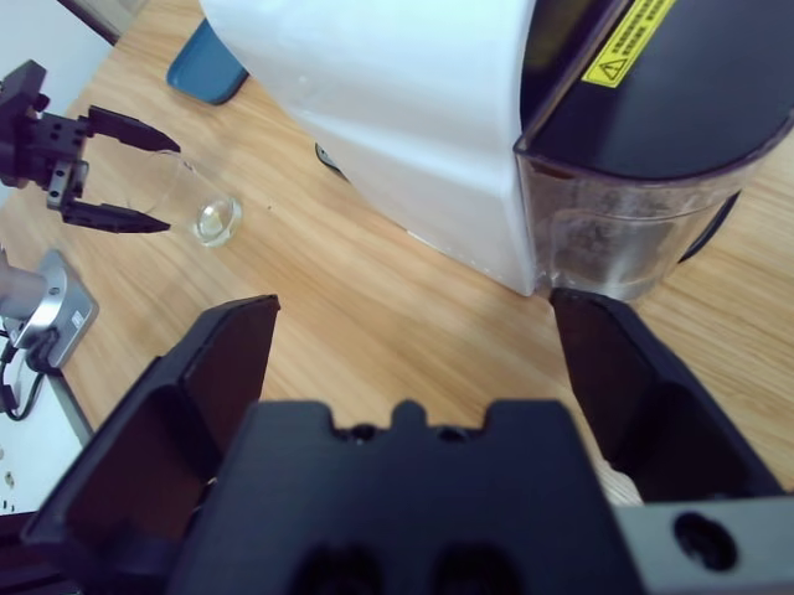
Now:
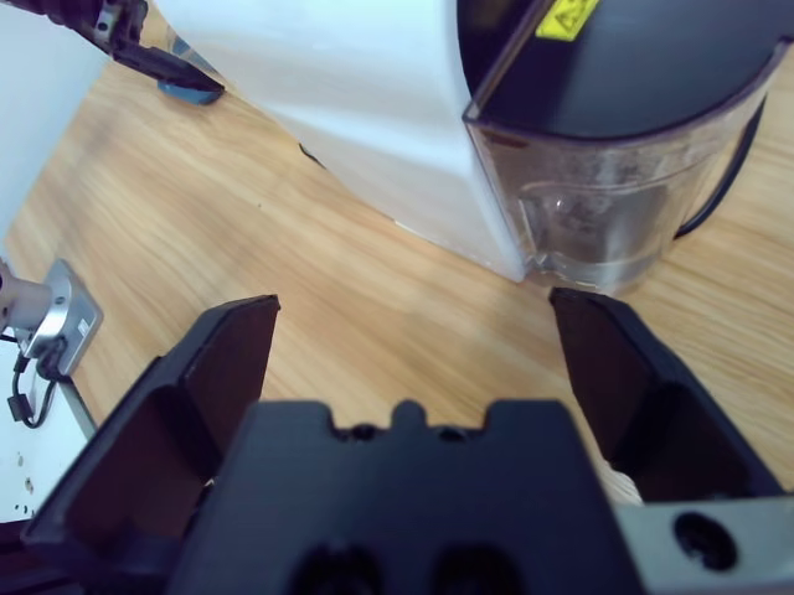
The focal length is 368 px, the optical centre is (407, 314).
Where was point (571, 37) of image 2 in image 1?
[613, 85]
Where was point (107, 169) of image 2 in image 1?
[108, 160]
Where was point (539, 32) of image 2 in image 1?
[584, 77]
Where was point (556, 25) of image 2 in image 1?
[600, 72]
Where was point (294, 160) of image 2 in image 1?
[308, 166]
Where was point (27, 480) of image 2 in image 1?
[8, 474]
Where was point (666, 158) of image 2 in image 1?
[694, 198]
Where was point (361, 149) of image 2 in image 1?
[395, 164]
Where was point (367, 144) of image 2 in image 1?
[404, 161]
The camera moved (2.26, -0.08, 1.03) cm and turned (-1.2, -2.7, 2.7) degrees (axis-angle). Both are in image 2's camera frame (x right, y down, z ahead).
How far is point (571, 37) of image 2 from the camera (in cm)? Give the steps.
Match in image 1: (613, 85)
Lens distortion: small
Without the rotation = (613, 85) rotated by (1.2, 2.7, -2.7) degrees = (628, 57)
Parallax in x = 628 - 571 = 57 px
Pixels from centre = 628 - 407 = 221 px
Depth = (focal length × move right - pixels from centre × move ahead) / parallax = (368 × 2.26 - 221 × 1.03) / 57 = (831.68 - 227.63) / 57 = 604.05 / 57 = 10.6 cm
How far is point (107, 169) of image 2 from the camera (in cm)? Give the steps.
Match in image 1: (108, 160)
Lens distortion: small
Without the rotation = (108, 160) rotated by (1.2, 2.7, -2.7) degrees = (127, 170)
Parallax in x = 127 - 107 = 20 px
Pixels from centre = 127 - 407 = -280 px
Depth = (focal length × move right - pixels from centre × move ahead) / parallax = (368 × 2.26 - (-280) × 1.03) / 20 = (831.68 - (-288.4)) / 20 = 1120.08 / 20 = 56.0 cm
